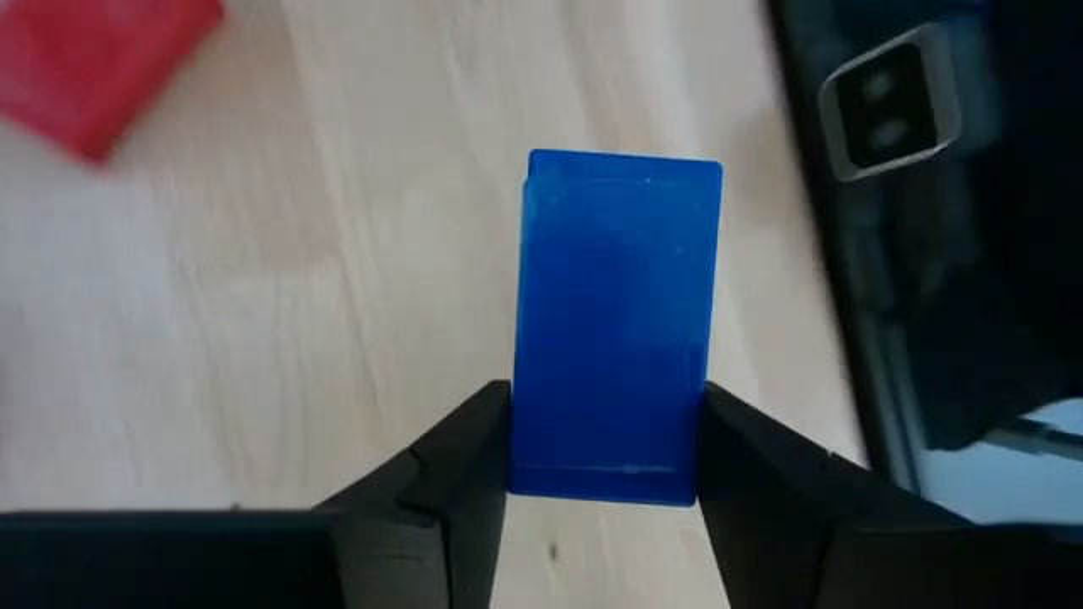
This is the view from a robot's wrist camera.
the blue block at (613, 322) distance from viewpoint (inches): 3.8
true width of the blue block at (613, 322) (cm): 3.4
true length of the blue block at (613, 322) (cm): 6.1
